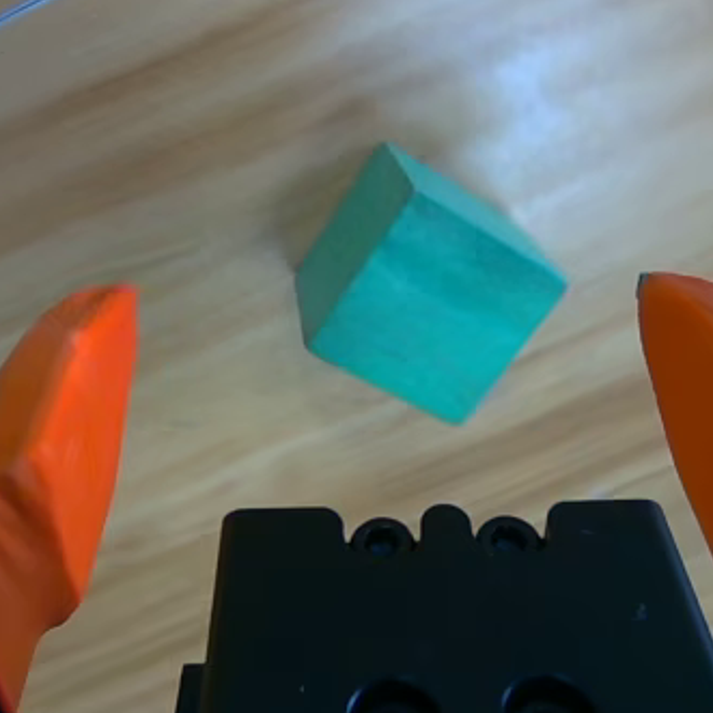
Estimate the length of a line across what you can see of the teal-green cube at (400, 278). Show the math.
Physical span ≈ 5.3 cm
Opposite edges: (323, 228), (515, 352)
Span in the image = √((515 - 323)² + (352 - 228)²) = 229 px
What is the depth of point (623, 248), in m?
0.218
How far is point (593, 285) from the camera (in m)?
0.221
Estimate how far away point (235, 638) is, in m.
0.069
